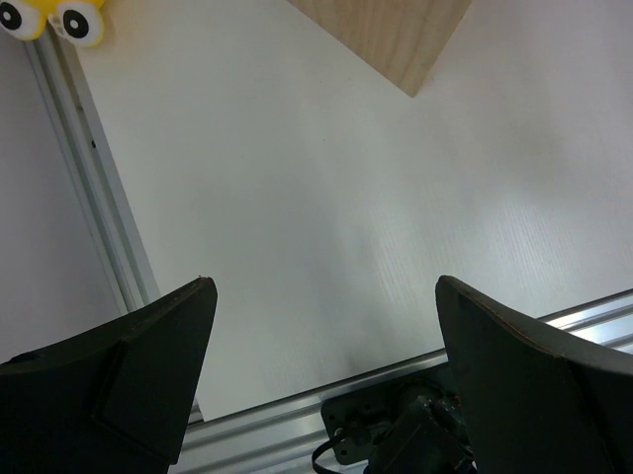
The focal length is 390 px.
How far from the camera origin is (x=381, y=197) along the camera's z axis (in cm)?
40.4

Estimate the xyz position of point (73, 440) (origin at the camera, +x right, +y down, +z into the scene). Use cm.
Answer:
(-4.6, 3.7, 7.0)

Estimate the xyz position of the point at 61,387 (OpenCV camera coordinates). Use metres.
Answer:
(-0.045, 0.026, 0.066)

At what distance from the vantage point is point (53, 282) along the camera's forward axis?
0.38 meters

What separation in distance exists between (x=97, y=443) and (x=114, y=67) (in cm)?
44.1

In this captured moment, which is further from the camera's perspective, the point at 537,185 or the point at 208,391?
the point at 208,391

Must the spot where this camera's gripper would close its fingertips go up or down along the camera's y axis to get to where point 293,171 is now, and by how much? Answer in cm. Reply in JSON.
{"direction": "up", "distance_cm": 8.9}

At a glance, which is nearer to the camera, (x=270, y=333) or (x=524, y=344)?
(x=524, y=344)

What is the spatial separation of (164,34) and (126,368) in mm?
423

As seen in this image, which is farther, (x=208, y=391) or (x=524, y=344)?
(x=208, y=391)

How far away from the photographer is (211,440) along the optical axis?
425mm

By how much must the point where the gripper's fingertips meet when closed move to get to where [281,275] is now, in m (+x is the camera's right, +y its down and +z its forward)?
(-0.044, 0.021, 0.264)

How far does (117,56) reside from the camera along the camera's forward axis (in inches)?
16.17

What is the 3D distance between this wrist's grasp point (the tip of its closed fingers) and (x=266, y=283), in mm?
273

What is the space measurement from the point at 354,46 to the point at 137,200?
27.9cm

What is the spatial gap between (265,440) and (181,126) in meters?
0.35

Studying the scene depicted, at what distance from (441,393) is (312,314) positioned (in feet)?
0.52

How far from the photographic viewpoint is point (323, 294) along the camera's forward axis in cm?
41.2

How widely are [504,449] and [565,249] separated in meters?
0.38

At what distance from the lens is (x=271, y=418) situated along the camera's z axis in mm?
421

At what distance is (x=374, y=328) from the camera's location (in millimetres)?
411

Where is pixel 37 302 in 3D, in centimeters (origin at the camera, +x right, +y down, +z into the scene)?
(-26.5, 6.1, 35.6)

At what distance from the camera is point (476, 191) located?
0.40 m

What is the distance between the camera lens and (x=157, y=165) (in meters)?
0.41

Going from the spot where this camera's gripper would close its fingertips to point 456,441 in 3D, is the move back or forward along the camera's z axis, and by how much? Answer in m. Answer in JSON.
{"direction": "forward", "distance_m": 0.122}
